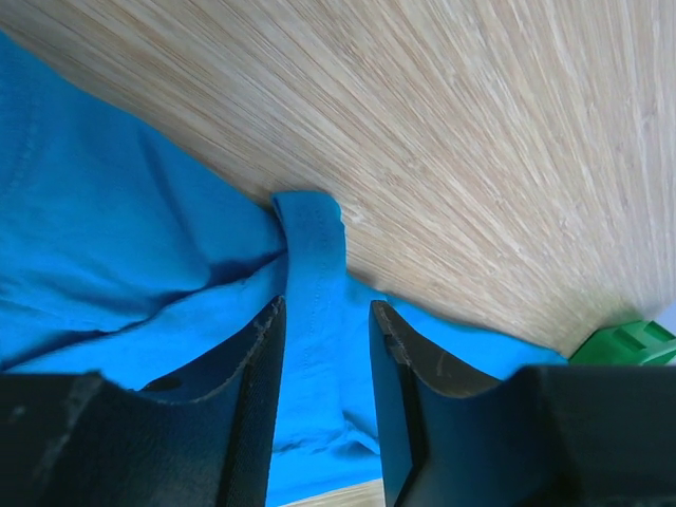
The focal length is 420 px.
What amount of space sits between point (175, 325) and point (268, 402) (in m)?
0.064

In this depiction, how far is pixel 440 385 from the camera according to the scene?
0.238 feet

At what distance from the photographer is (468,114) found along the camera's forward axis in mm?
179

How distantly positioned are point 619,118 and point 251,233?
23.2cm

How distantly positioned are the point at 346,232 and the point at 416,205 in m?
0.038

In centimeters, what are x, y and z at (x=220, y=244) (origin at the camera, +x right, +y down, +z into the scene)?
(-4.1, -0.4, 14.4)

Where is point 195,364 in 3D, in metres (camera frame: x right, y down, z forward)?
(-0.030, 0.023, 0.087)

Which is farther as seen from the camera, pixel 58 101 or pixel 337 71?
pixel 337 71

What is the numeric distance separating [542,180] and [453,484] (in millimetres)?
226

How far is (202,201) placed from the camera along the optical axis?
131mm

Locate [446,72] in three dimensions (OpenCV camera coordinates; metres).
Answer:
(0.041, -0.070, 0.158)

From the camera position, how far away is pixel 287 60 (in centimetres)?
12.5

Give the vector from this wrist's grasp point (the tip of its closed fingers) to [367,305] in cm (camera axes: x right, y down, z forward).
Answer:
(1.8, 0.7, 6.3)

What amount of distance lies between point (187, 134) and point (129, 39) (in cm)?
2.9

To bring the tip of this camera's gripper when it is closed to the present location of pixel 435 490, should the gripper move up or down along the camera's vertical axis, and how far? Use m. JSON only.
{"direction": "down", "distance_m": 0.019}

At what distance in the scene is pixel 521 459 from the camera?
38mm

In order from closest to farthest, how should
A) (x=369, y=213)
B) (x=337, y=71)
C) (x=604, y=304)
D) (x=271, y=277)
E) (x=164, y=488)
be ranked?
(x=164, y=488), (x=337, y=71), (x=271, y=277), (x=369, y=213), (x=604, y=304)

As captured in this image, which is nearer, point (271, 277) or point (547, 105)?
point (271, 277)

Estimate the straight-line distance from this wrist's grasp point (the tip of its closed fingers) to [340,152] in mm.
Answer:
58

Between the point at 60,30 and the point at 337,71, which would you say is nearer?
the point at 60,30

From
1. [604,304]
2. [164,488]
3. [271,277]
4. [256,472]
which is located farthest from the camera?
[604,304]

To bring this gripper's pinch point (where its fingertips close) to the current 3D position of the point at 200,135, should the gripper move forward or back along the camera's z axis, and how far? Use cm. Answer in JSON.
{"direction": "back", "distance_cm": 2.4}

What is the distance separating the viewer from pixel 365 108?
0.492 ft

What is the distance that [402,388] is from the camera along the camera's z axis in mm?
76

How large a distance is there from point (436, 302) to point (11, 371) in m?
0.217

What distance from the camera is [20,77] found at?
0.088m

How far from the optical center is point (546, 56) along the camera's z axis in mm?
181
